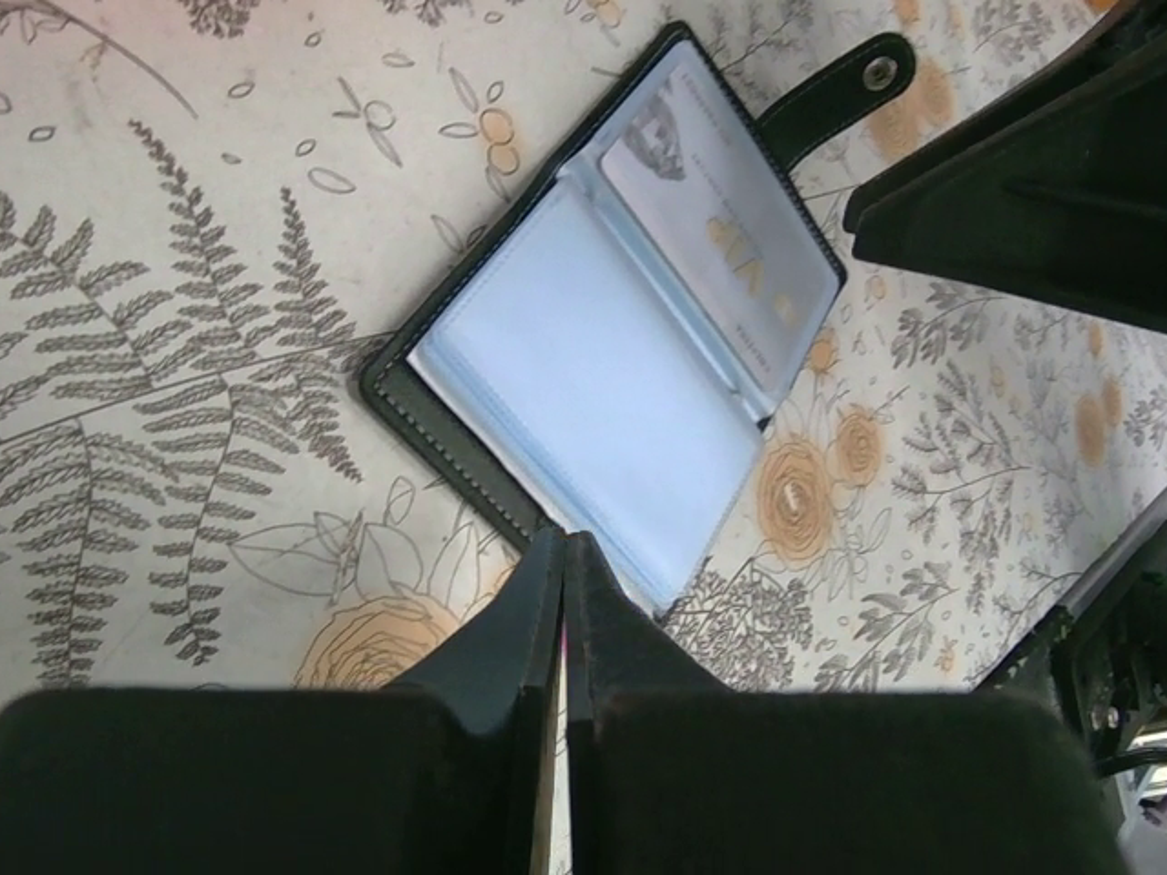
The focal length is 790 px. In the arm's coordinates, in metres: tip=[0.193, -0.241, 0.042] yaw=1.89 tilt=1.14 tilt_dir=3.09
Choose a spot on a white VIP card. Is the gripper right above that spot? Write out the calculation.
White VIP card: pixel (690, 174)
Going straight down, the gripper lands at: (467, 545)
Gap right in the image ≈ 0.062 m
Gap up in the image ≈ 0.104 m
Image right, in the arm's axes = (cos(yaw), sin(yaw)) = (cos(1.89), sin(1.89)) = (-0.314, 0.949)
Image up, in the arm's axes = (-sin(yaw), cos(yaw)) = (-0.949, -0.314)
Move = gap right × image right + gap up × image up = 0.062 × (-0.314, 0.949) + 0.104 × (-0.949, -0.314) = (-0.118, 0.026) m
Target = tip + move = (0.193, -0.241) + (-0.118, 0.026) = (0.075, -0.215) m
Distance to move = √((-0.118)² + 0.026²) = 0.121 m
Lined up (within 0.02 m)? 0.121 ≥ 0.02, so no
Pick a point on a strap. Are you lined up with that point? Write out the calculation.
Strap: pixel (867, 77)
Going straight down, the gripper lands at: (467, 545)
Gap right in the image ≈ 0.113 m
Gap up in the image ≈ 0.141 m
Image right, in the arm's axes = (cos(yaw), sin(yaw)) = (cos(1.89), sin(1.89)) = (-0.314, 0.949)
Image up, in the arm's axes = (-sin(yaw), cos(yaw)) = (-0.949, -0.314)
Move = gap right × image right + gap up × image up = 0.113 × (-0.314, 0.949) + 0.141 × (-0.949, -0.314) = (-0.169, 0.063) m
Target = tip + move = (0.193, -0.241) + (-0.169, 0.063) = (0.024, -0.178) m
Distance to move = √((-0.169)² + 0.063²) = 0.180 m
Lined up (within 0.02 m)? 0.180 ≥ 0.02, so no
